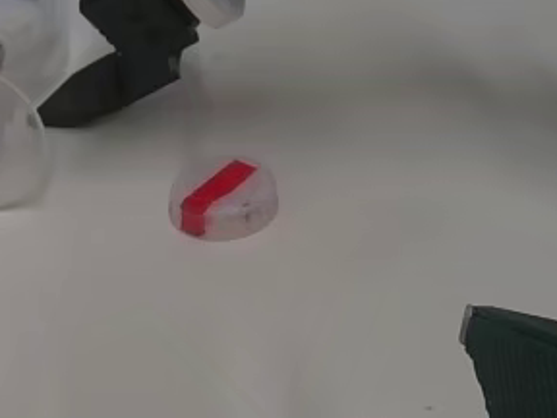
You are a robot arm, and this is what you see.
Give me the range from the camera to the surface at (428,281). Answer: 263 millimetres
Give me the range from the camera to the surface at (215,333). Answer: 245 millimetres
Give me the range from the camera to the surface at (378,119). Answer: 342 millimetres
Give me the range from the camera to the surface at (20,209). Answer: 298 millimetres
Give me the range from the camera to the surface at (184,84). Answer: 369 millimetres
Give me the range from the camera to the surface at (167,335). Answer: 245 millimetres
